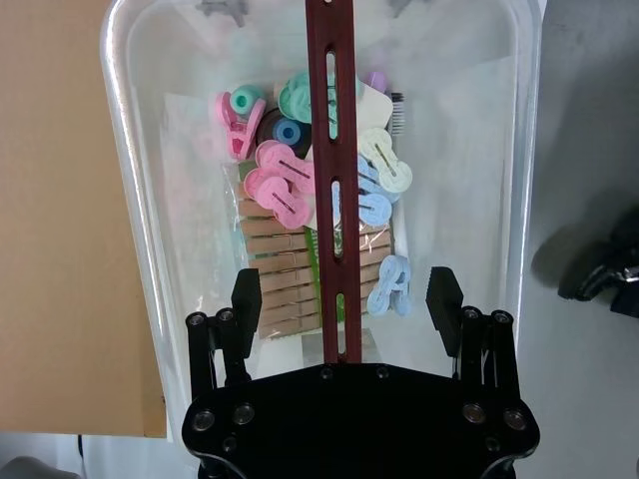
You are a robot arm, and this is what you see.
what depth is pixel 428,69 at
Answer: 28.6 centimetres.
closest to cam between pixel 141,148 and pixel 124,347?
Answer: Pixel 141,148.
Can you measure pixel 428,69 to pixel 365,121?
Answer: 5.9 centimetres.
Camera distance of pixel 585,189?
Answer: 91.2 centimetres.
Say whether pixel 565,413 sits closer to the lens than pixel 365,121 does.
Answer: No.
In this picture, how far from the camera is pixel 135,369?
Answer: 41.9 centimetres.
